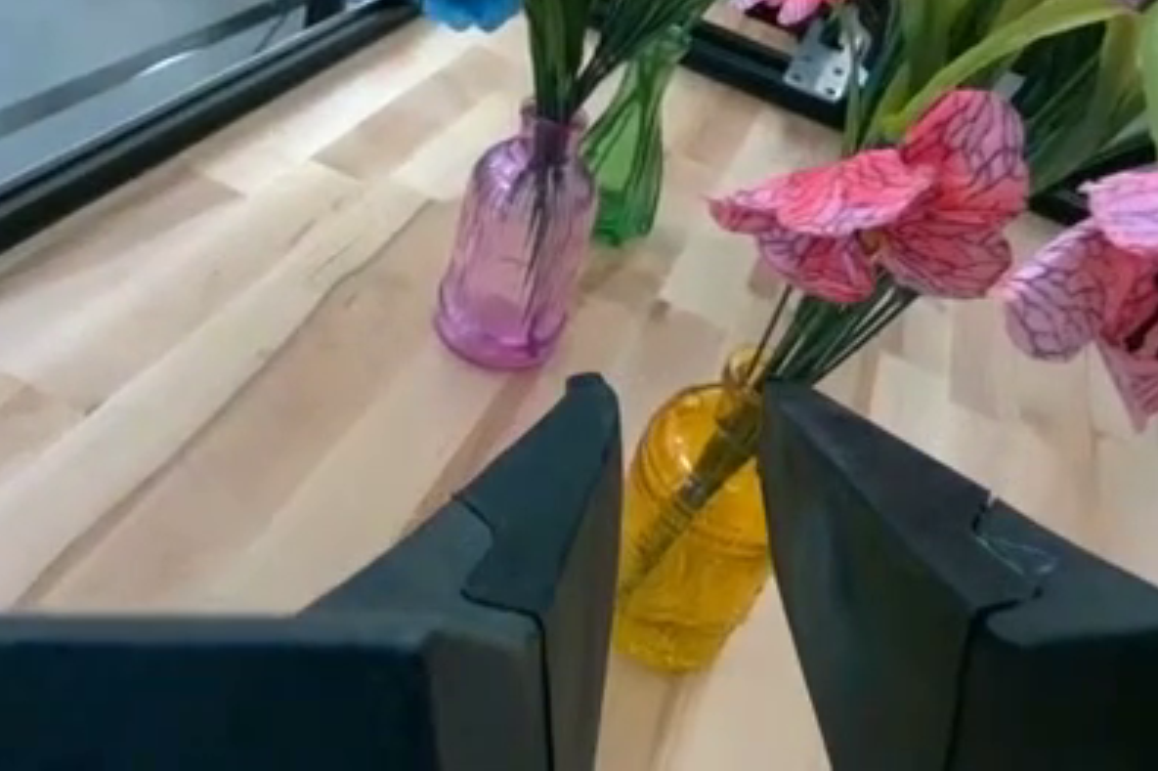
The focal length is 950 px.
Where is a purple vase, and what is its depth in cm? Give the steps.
Location: (526, 218)
Edge pixels: (460, 222), (585, 256)
Size in the image = sqrt((585 - 460)^2 + (256 - 222)^2) = 130 px
Real size ≈ 6.0 cm
Distance from the camera = focal length * real size / size in the image = 950 * 6.0 / 130 = 43.8 cm
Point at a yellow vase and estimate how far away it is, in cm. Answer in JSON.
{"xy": [681, 611], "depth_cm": 33.8}
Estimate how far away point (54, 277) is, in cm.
43.0
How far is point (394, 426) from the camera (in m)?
0.416
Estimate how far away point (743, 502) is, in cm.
31.7
